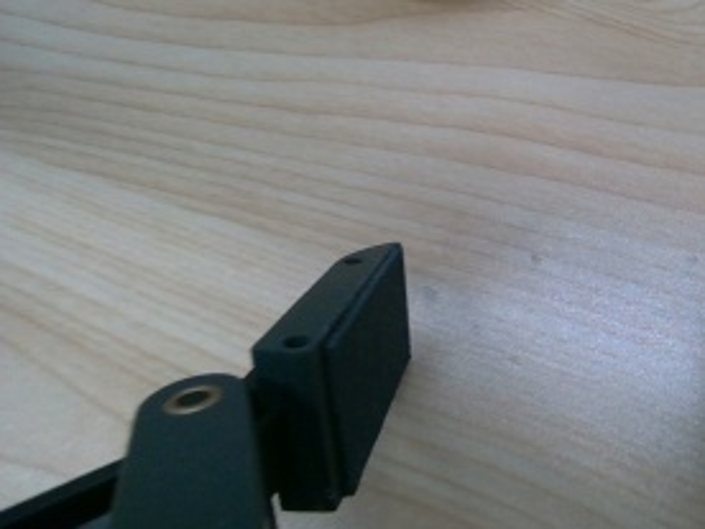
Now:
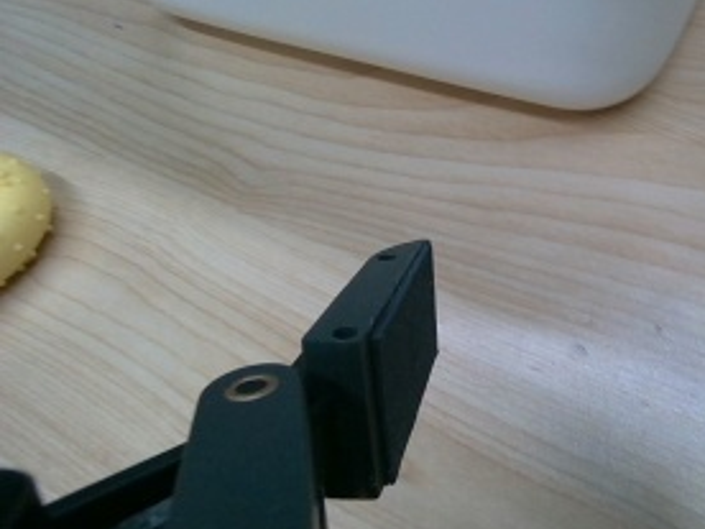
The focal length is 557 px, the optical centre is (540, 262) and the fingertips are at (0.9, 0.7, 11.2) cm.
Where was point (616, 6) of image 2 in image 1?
out of view
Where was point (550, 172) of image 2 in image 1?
[396, 63]
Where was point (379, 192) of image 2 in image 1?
[158, 97]
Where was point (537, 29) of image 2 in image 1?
out of view
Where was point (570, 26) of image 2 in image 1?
out of view
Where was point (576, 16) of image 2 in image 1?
out of view
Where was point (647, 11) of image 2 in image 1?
out of view
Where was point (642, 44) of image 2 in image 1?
out of view
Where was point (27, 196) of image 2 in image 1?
out of view
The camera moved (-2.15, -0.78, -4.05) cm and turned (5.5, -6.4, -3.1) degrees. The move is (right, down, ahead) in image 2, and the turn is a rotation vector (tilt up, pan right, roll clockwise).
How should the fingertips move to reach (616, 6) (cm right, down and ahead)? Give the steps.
Match in image 1: out of view, so can't triangulate
Depth ≈ 16.0 cm
Right of the camera = (x − centre x) × depth / focal length = (616 − 540) × 16.0 / 557 = 2.2 cm
Down from the camera = (y − centre y) × depth / focal length = (6 − 262) × 16.0 / 557 = -7.4 cm
From the fingertips = (right, down, depth) − fingertips = (2.2, -7.4, 16.0) − (0.9, 0.7, 11.2) = (1.3, -8.1, 4.8) cm
Between the fingers? no
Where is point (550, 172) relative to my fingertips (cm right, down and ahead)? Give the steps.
Match in image 1: (396, 63)
Lens distortion: small
Without the rotation = (396, 63) rotated by (-5.5, 6.4, 3.1) degrees = (473, 120)
Parallax in x = 473 − 550 = -77 px
Pixels from centre = 473 − 540 = -67 px
Depth = (focal length × move right − pixels from centre × move ahead) / parallax = (557 × (-2.15) − (-67) × (-4.05)) / (-77) = (-1197.55 − 271.35) / (-77) = -1468.9 / (-77) = 19.1 cm
Right of the camera = (x − centre x) × depth / focal length = (550 − 540) × 19.1 / 557 = 0.3 cm
Down from the camera = (y − centre y) × depth / focal length = (172 − 262) × 19.1 / 557 = -3.1 cm
From the fingertips = (right, down, depth) − fingertips = (0.3, -3.1, 19.1) − (0.9, 0.7, 11.2) = (-0.6, -3.8, 7.9) cm
Between the fingers? no
